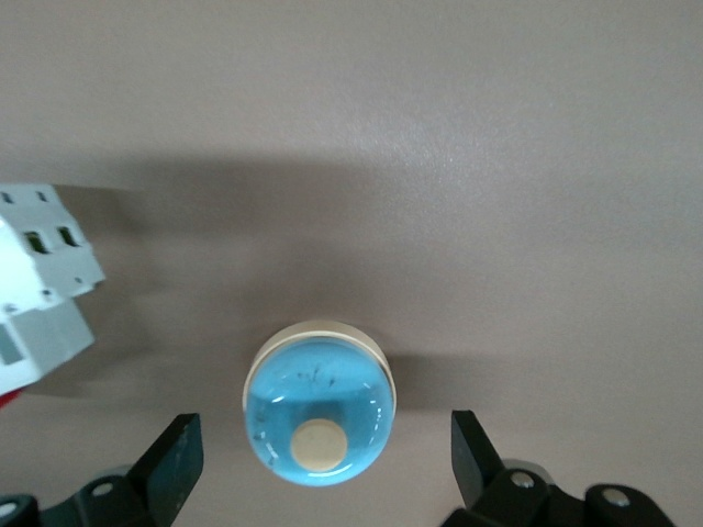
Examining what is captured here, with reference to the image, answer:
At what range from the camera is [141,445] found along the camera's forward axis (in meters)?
0.190

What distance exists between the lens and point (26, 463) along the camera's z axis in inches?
7.40

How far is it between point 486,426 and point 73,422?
0.186 meters

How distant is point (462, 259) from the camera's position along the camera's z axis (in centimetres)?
18.2

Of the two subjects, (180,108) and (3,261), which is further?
(180,108)

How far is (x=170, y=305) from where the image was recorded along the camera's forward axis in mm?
179

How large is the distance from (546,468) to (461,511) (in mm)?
144

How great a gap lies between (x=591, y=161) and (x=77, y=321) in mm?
224

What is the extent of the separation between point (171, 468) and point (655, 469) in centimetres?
22.1

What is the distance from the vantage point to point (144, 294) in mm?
177

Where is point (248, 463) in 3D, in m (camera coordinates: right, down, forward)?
(-0.049, 0.092, 0.195)

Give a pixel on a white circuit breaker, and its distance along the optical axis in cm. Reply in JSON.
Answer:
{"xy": [38, 286], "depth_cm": 14.0}

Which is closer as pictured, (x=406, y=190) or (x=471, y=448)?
(x=471, y=448)

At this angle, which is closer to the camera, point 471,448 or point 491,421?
point 471,448

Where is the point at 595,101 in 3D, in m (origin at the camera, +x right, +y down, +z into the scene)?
(0.099, -0.067, 0.173)

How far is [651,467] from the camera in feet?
0.676

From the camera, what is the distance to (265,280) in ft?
0.589

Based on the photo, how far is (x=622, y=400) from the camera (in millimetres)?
198

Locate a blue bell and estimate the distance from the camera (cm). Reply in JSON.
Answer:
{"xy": [319, 408], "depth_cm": 15.4}
